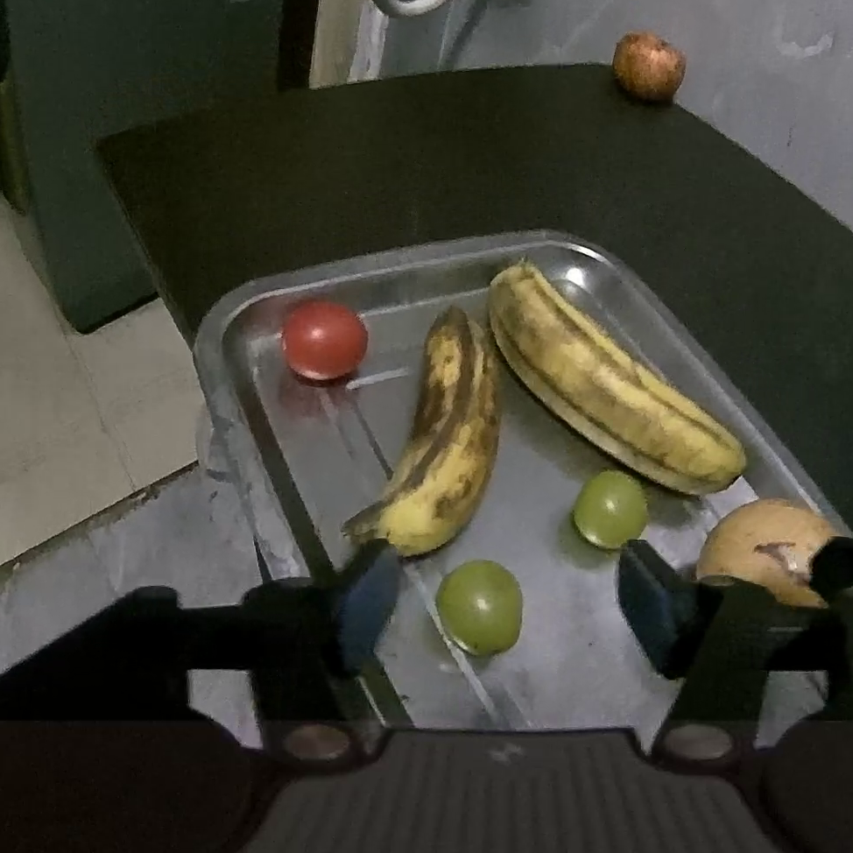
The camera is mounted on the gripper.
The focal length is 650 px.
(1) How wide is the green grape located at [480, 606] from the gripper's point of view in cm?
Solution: 2.5
